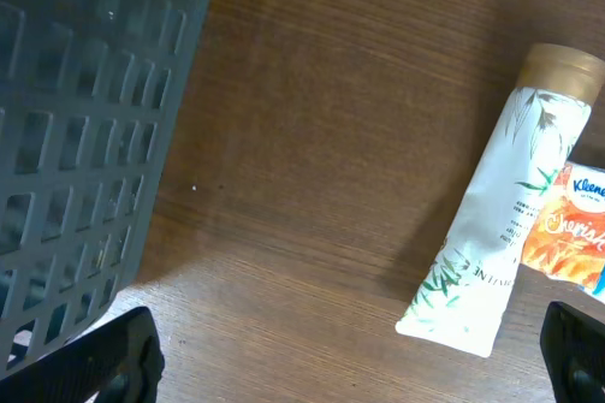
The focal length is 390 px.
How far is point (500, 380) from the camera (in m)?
0.293
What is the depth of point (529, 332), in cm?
28.8
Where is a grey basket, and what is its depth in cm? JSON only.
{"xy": [82, 37], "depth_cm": 17.2}
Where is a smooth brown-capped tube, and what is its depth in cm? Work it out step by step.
Position in the image: (563, 71)
Endpoints: (525, 62), (602, 82)
Span in pixels = sqrt((602 - 525)**2 + (82 - 62)**2) = 80 px
Real span ~ 4.7 cm
Depth = focal length * real span / span in pixels = 390 * 4.7 / 80 = 22.9 cm
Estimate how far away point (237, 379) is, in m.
0.314
